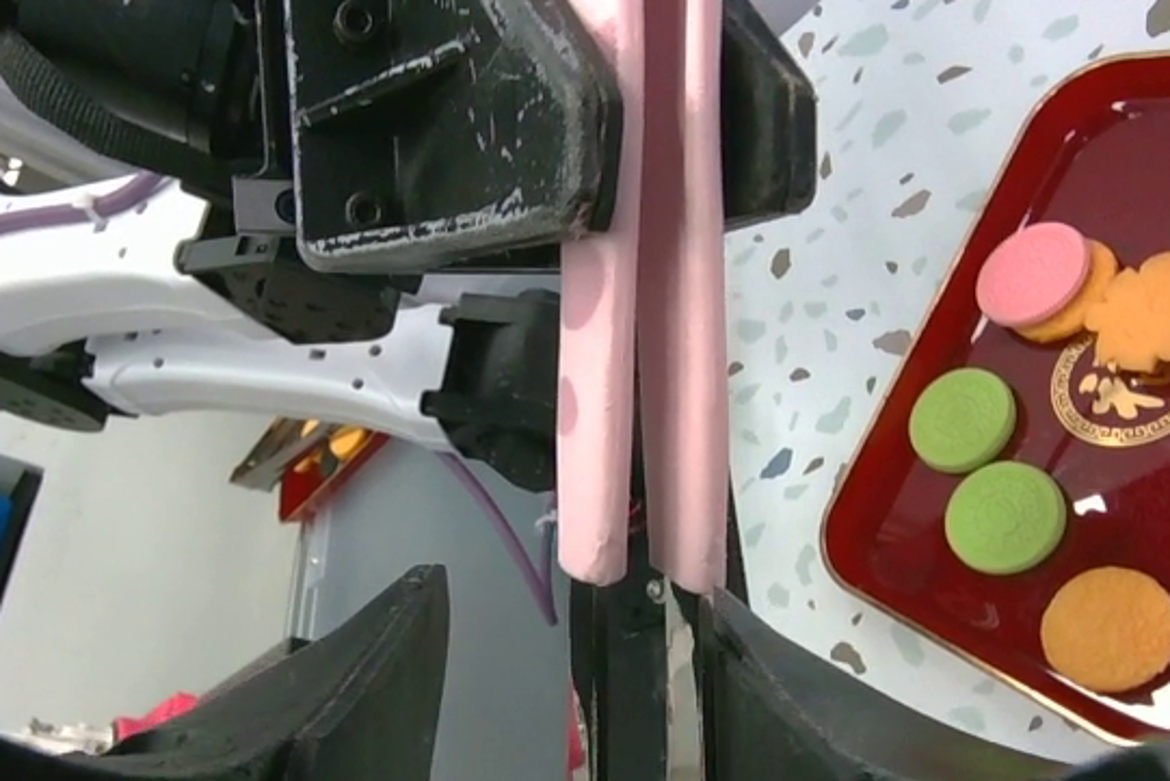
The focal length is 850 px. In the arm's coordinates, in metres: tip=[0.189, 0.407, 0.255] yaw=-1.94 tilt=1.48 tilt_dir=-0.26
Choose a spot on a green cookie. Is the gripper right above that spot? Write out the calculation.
Green cookie: pixel (965, 409)
Where the gripper would land: (1109, 775)
Offset right in the image ≈ -0.005 m
Offset up in the image ≈ 0.146 m
Image right, in the arm's axes = (cos(yaw), sin(yaw)) = (cos(-1.94), sin(-1.94)) = (-0.361, -0.933)
Image up, in the arm's axes = (-sin(yaw), cos(yaw)) = (0.933, -0.361)
Move = offset right × image right + offset up × image up = -0.005 × (-0.361, -0.933) + 0.146 × (0.933, -0.361) = (0.138, -0.048) m
Target = tip + move = (0.189, 0.407) + (0.138, -0.048) = (0.327, 0.359) m
Distance to move = √(0.138² + (-0.048)²) = 0.146 m
Lined up (within 0.02 m)? 0.146 ≥ 0.02, so no
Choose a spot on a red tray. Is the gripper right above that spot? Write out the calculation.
Red tray: pixel (1123, 156)
Where the gripper would land: (1109, 775)
Offset right in the image ≈ 0.081 m
Offset up in the image ≈ 0.228 m
Image right, in the arm's axes = (cos(yaw), sin(yaw)) = (cos(-1.94), sin(-1.94)) = (-0.361, -0.933)
Image up, in the arm's axes = (-sin(yaw), cos(yaw)) = (0.933, -0.361)
Move = offset right × image right + offset up × image up = 0.081 × (-0.361, -0.933) + 0.228 × (0.933, -0.361) = (0.183, -0.158) m
Target = tip + move = (0.189, 0.407) + (0.183, -0.158) = (0.372, 0.249) m
Distance to move = √(0.183² + (-0.158)²) = 0.242 m
Lined up (within 0.02 m)? 0.242 ≥ 0.02, so no
